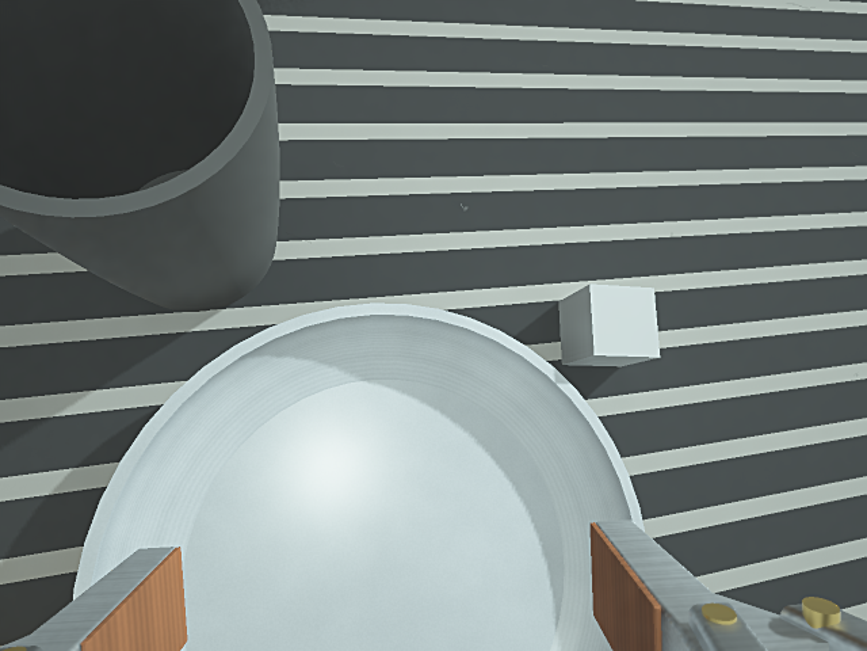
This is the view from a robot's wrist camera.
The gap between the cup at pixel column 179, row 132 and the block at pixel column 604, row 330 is 134mm.
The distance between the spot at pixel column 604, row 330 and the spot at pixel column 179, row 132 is 193mm.
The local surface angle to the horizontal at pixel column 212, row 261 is 87 deg.
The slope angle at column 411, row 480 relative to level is 0 deg.
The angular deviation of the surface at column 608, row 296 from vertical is 90 deg.
